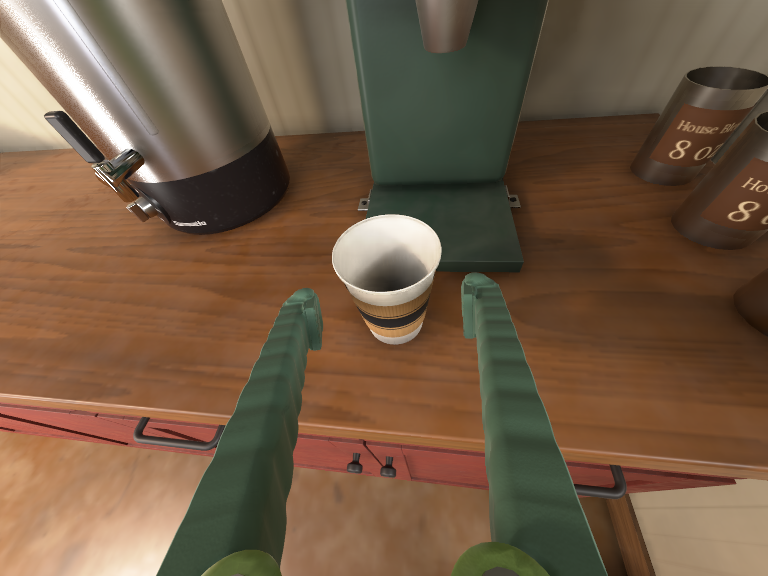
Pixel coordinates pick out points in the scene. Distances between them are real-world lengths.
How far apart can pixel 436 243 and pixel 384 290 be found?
10.7cm

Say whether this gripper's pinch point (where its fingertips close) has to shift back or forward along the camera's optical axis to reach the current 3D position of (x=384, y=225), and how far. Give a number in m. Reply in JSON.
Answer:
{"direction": "forward", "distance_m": 0.035}

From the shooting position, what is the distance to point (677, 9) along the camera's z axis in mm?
439

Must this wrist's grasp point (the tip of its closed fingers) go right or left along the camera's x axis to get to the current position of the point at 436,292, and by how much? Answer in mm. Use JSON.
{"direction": "right", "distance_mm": 57}

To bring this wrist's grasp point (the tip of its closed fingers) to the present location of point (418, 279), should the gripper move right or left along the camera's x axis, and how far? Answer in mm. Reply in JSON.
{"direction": "right", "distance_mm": 31}

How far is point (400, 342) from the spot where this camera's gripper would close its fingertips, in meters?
0.081

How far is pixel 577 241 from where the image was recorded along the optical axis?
0.368m

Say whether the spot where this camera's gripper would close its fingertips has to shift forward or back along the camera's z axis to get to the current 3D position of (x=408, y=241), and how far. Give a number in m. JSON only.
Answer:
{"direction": "forward", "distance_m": 0.041}

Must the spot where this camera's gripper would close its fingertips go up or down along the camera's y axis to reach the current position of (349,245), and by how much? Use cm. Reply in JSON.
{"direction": "up", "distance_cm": 5.3}

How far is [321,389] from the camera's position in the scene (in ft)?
0.931

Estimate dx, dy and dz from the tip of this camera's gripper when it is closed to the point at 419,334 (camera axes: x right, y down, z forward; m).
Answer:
(0.033, 0.036, 0.076)

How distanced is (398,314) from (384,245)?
0.078 metres

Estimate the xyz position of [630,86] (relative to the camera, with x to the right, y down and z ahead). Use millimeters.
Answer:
(447, -366, 520)

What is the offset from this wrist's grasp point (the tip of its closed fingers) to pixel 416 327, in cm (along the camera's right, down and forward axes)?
(2.7, 2.5, 5.2)

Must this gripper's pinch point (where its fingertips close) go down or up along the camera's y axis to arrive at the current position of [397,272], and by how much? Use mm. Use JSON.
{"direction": "up", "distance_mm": 31}

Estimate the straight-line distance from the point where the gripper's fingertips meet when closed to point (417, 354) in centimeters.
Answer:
8.8

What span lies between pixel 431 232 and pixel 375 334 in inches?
4.79

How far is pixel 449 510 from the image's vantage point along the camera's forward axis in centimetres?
91.8

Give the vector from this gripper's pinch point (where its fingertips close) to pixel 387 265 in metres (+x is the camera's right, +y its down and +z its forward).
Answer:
(-0.001, -0.038, 0.069)

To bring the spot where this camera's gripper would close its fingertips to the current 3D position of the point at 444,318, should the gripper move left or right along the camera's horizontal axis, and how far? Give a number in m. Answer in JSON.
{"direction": "right", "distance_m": 0.062}
